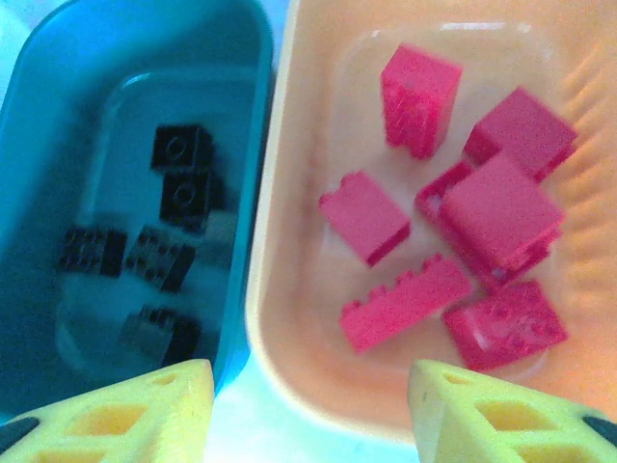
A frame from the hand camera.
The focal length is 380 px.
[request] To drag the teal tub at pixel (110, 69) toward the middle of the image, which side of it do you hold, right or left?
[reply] right
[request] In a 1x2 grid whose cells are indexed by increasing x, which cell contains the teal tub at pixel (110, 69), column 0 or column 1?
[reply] column 0
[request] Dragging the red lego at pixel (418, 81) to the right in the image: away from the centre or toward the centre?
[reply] away from the centre
